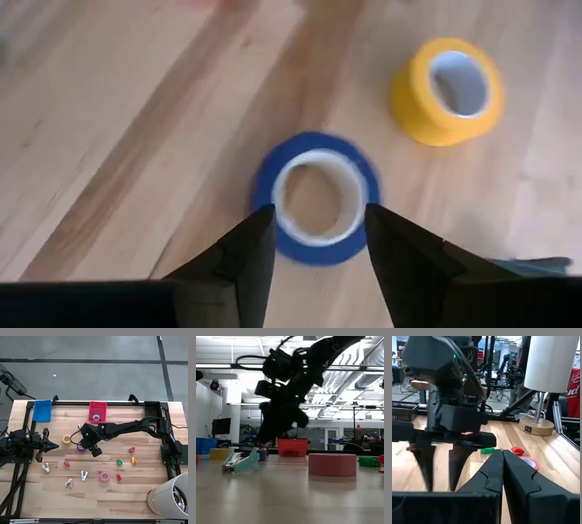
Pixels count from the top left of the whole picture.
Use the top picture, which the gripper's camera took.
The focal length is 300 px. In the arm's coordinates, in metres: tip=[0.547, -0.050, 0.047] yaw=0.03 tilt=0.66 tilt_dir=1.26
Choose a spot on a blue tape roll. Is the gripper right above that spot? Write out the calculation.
Blue tape roll: at (316, 197)
Where the gripper would land: (292, 223)
Offset right in the image ≈ 0.013 m
Offset up in the image ≈ 0.014 m
Image right, in the arm's axes = (cos(yaw), sin(yaw)) = (cos(0.03), sin(0.03)) = (1.000, 0.030)
Image up, in the arm's axes = (-sin(yaw), cos(yaw)) = (-0.030, 1.000)
Move = offset right × image right + offset up × image up = 0.013 × (1.000, 0.030) + 0.014 × (-0.030, 1.000) = (0.013, 0.014) m
New position = tip + move = (0.547, -0.050) + (0.013, 0.014) = (0.560, -0.036) m
Distance to move = √(0.013² + 0.014²) = 0.019 m
Lined up (within 0.02 m)? 0.019 < 0.02, so yes
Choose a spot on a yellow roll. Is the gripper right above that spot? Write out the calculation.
Yellow roll: at (447, 90)
Where the gripper would land: (292, 223)
Offset right in the image ≈ 0.102 m
Offset up in the image ≈ 0.087 m
Image right, in the arm's axes = (cos(yaw), sin(yaw)) = (cos(0.03), sin(0.03)) = (1.000, 0.030)
Image up, in the arm's axes = (-sin(yaw), cos(yaw)) = (-0.030, 1.000)
Move = offset right × image right + offset up × image up = 0.102 × (1.000, 0.030) + 0.087 × (-0.030, 1.000) = (0.099, 0.090) m
New position = tip + move = (0.547, -0.050) + (0.099, 0.090) = (0.646, 0.040) m
Distance to move = √(0.099² + 0.090²) = 0.134 m
Lined up (within 0.02 m)? 0.134 ≥ 0.02, so no
